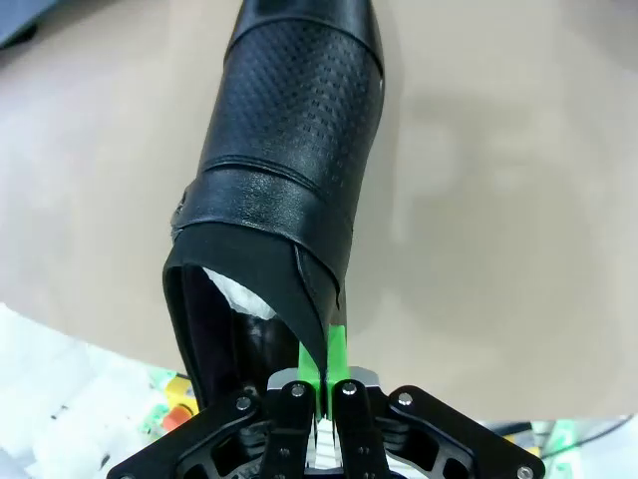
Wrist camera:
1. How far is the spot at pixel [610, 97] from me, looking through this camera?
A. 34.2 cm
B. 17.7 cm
B
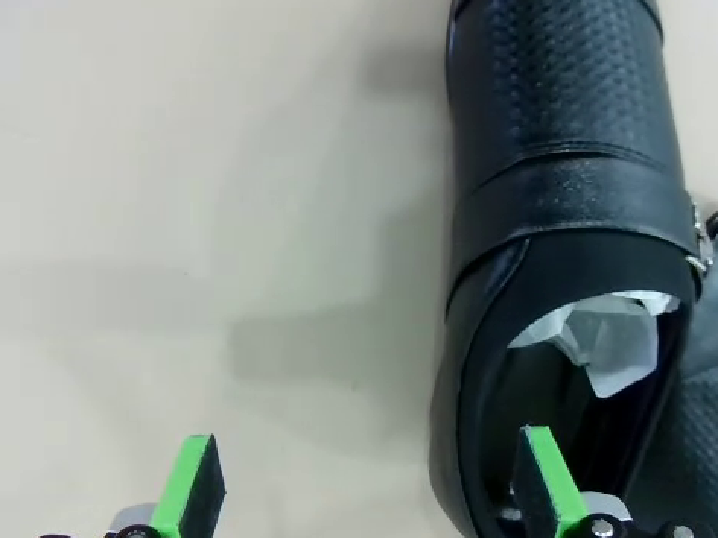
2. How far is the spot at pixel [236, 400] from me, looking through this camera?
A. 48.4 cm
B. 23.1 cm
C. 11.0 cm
B
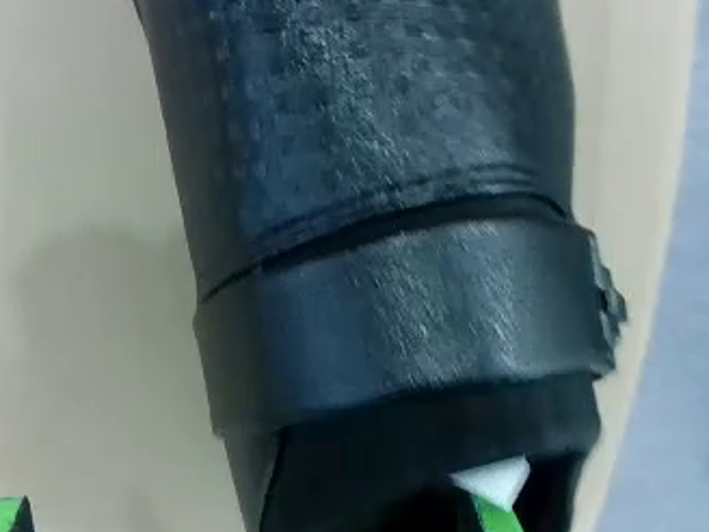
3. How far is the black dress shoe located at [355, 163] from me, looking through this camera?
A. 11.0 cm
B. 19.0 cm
A
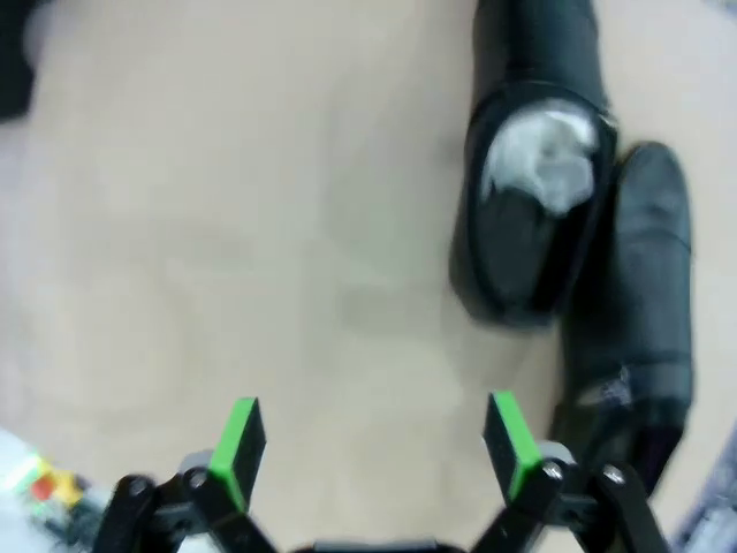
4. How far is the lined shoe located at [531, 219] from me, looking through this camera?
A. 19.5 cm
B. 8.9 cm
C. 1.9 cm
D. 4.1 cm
A
